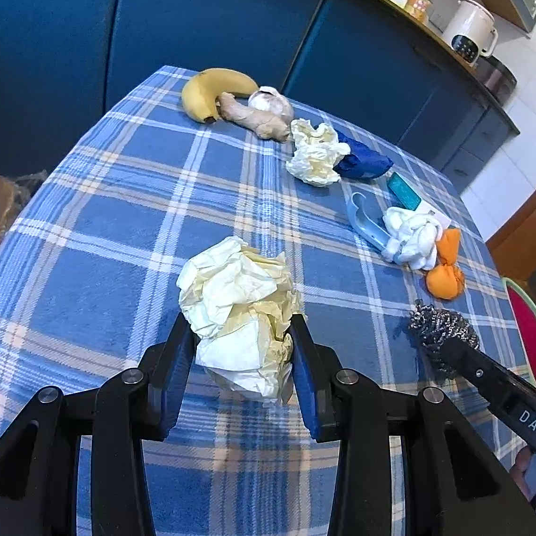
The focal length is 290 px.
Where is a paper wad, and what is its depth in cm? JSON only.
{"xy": [238, 296], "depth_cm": 9.7}
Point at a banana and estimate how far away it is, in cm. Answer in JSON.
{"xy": [201, 92], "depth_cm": 26.4}
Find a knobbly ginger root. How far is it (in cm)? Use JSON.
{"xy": [269, 126], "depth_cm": 28.2}
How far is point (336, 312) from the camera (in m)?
0.18
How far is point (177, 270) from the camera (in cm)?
16.7
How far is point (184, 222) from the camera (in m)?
0.19
